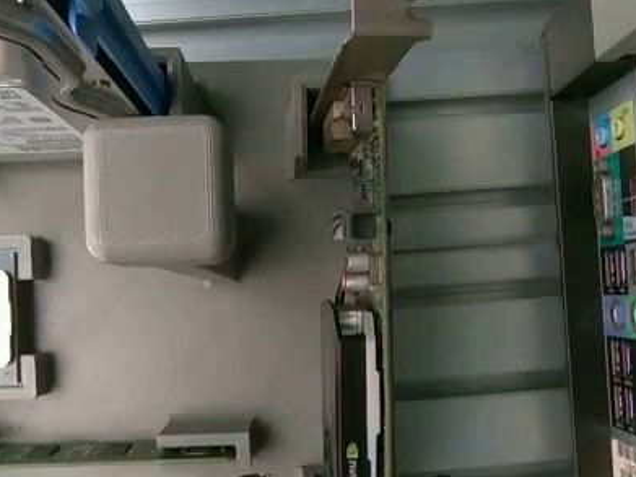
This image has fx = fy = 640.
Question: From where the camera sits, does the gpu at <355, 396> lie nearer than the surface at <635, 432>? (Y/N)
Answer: Y.

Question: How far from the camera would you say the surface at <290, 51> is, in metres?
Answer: 0.281

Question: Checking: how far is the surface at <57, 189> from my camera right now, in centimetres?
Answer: 26.6

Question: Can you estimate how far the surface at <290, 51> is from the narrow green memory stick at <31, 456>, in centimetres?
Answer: 19.5

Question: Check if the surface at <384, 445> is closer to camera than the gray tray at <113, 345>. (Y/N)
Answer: Y.

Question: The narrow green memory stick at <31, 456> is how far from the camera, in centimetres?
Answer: 23.6

